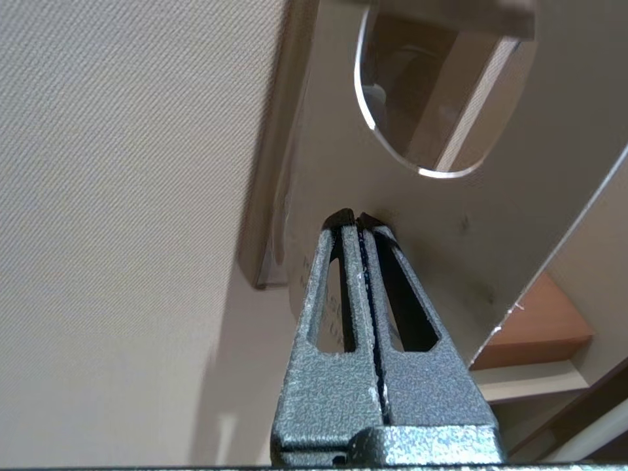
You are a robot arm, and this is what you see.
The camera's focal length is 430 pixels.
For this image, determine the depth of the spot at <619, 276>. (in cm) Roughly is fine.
76 centimetres.
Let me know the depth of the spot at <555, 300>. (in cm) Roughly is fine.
83 centimetres.
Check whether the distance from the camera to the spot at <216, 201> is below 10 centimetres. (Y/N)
N.
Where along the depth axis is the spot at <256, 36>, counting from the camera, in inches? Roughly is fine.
6 inches.
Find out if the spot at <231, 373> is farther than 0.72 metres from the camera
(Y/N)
N.
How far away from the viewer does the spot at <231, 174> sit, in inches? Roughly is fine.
8 inches.
